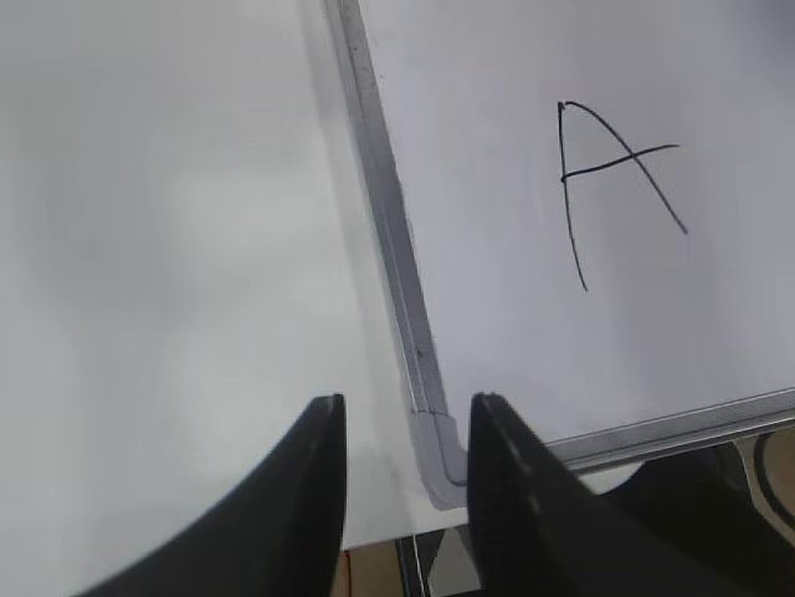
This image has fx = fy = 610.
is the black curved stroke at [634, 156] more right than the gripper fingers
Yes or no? Yes
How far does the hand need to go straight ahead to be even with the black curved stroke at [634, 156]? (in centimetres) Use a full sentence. The remaining forward travel before the fingers are even with the black curved stroke at [634, 156] is 27.2 centimeters.
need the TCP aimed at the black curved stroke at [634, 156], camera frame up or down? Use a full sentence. In the wrist camera image, pointing straight at the black curved stroke at [634, 156] requires the gripper to move up.
